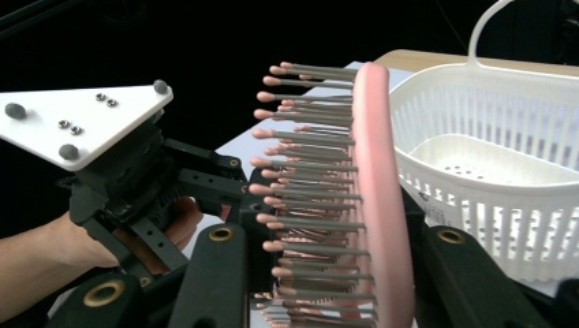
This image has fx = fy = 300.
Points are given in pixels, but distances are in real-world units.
Euclidean distance pixel 176,254 to pixel 403,272: 13.7 cm
dist pixel 516,138 to pixel 471,60: 7.2 cm
pixel 262,73–pixel 474,233 distance: 97.7 cm
depth to pixel 406,280: 6.2 cm
pixel 262,73 depth from viewpoint: 106.1 cm
